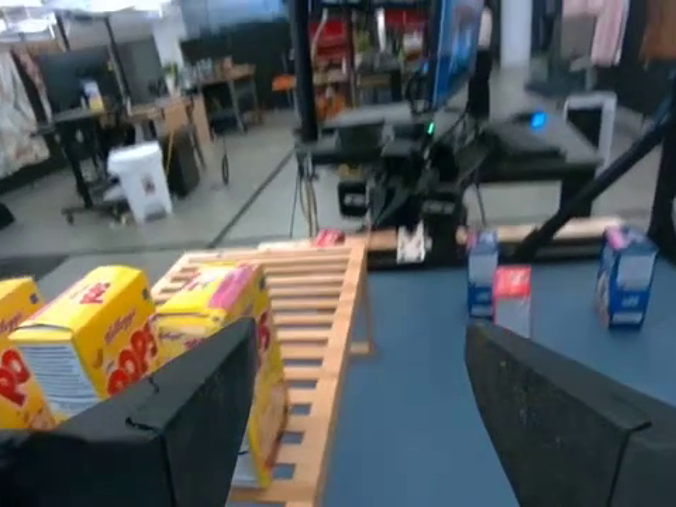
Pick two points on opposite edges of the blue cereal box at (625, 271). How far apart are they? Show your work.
Real size ≈ 13.4 cm
Endpoints: (615, 329), (633, 229)
Apparent size = sqrt((633 - 615)^2 + (329 - 229)^2) = 102 px
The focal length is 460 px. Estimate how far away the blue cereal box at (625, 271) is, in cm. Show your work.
Distance = focal length * real size / apparent size = 460 * 13.4 / 102 = 60.4 cm
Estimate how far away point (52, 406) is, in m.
0.26
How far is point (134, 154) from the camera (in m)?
3.94
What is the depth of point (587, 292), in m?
0.69
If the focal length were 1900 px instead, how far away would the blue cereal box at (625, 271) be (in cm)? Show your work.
Distance = focal length * real size / apparent size = 1900 * 13.4 / 102 = 249.6 cm
